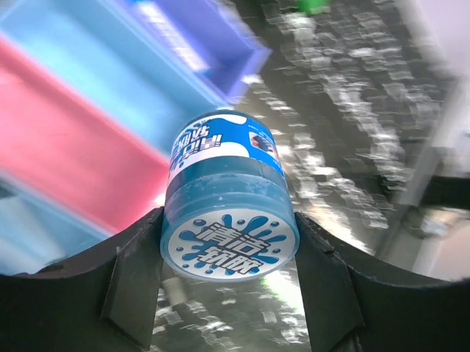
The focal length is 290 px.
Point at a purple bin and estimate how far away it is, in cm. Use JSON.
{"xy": [201, 31], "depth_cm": 30.7}
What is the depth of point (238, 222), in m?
0.116
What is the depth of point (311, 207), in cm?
42.2
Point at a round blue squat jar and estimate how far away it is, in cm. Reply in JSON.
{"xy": [230, 230], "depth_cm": 12.0}
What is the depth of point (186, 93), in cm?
28.4
